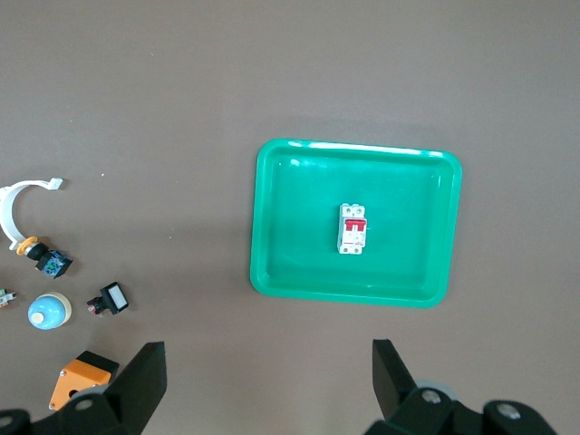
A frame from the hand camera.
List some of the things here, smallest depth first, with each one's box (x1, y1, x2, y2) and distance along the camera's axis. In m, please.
- white circuit breaker: [337, 204, 367, 255], 0.540 m
- green plastic tray: [250, 139, 462, 307], 0.591 m
- black and blue component: [26, 242, 72, 278], 0.598 m
- white curved plastic part: [0, 178, 63, 250], 0.598 m
- orange and black box: [49, 351, 119, 411], 0.600 m
- blue round object: [28, 295, 66, 330], 0.603 m
- small black device: [87, 282, 129, 315], 0.604 m
- small white connector: [0, 288, 16, 308], 0.617 m

